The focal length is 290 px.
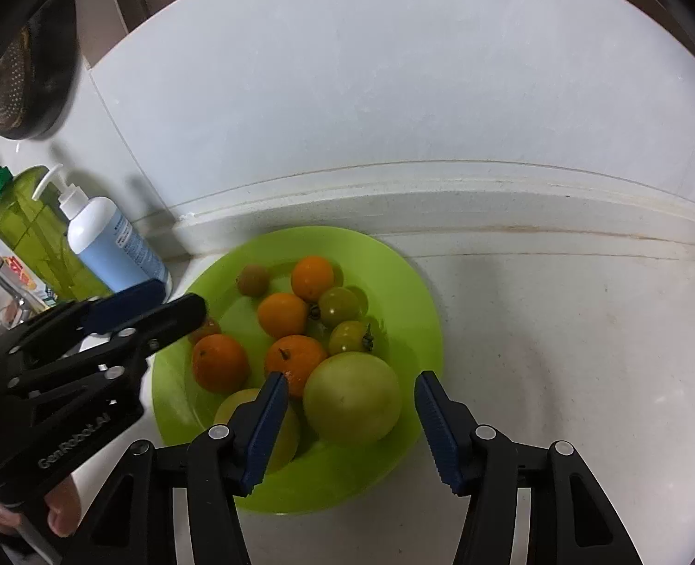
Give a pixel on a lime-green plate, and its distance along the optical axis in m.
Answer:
[408,278], 0.194 m

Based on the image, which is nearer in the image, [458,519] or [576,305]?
[458,519]

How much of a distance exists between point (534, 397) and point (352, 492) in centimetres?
12.7

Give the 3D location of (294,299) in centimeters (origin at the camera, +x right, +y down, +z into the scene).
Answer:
(-3.6, 1.2, 19.2)

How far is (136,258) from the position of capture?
0.706 feet

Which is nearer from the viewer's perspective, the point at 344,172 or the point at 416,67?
the point at 416,67

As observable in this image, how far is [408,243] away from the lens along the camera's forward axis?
0.24 metres

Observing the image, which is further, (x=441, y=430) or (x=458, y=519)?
(x=458, y=519)

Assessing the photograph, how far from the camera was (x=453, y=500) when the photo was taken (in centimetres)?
11.9

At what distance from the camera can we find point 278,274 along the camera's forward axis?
0.781 feet

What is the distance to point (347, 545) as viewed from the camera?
0.11 metres

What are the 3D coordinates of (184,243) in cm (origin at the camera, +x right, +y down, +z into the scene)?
(-18.2, -4.5, 28.1)

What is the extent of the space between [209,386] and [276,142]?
0.613ft

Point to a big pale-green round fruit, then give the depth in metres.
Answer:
(352,398), 0.115 metres

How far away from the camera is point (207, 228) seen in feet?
0.86

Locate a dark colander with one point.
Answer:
(28, 74)

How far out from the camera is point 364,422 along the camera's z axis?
0.373 ft

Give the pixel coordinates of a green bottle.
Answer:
[37,232]

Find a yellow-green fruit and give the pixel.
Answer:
(235, 400)

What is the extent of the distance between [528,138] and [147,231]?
0.40 metres

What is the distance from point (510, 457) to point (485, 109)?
21.1cm

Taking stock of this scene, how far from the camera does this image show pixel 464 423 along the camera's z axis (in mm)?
77
